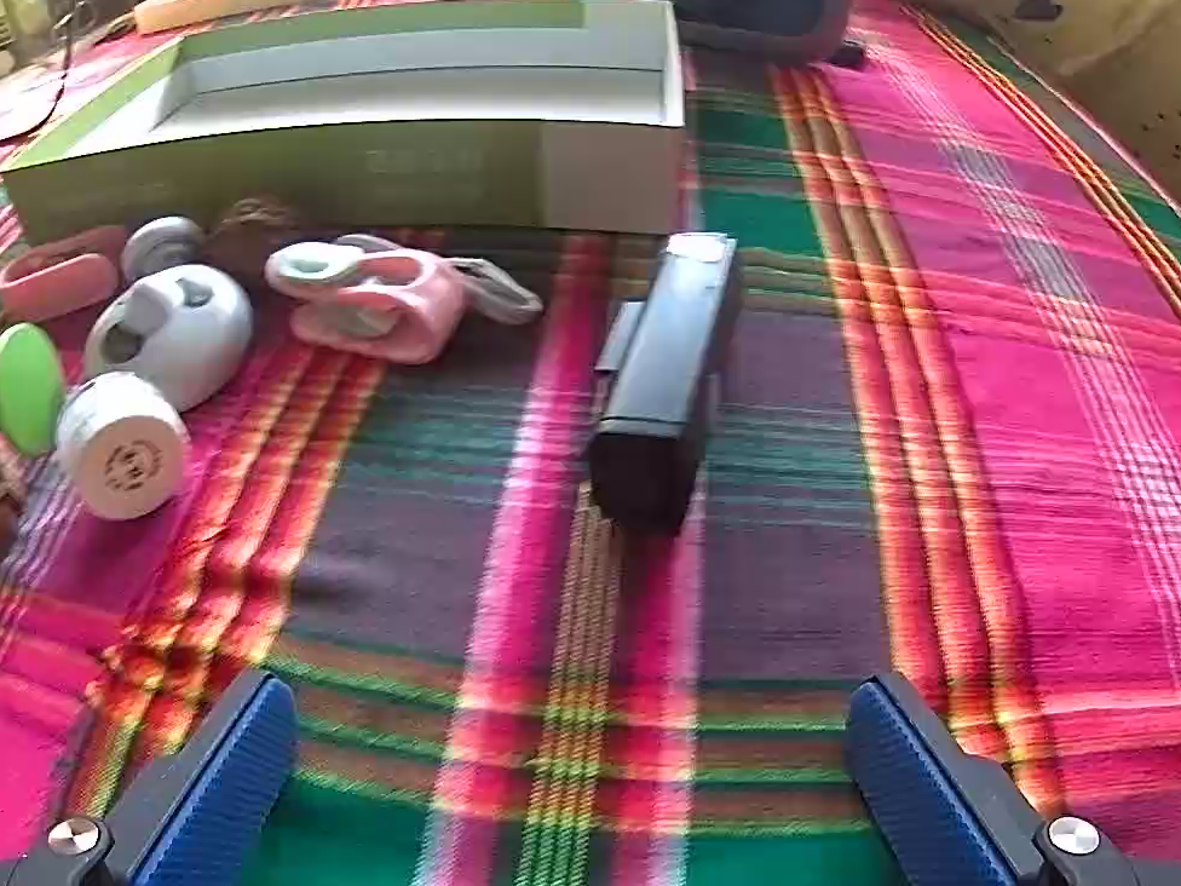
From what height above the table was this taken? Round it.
about 11 cm
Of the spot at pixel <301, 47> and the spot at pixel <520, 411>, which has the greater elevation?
the spot at pixel <301, 47>
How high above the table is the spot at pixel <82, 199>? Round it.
about 2 cm
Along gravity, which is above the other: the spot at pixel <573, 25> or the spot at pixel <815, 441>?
the spot at pixel <573, 25>
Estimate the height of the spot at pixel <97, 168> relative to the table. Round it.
about 3 cm
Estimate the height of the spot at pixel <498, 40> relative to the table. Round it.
about 2 cm
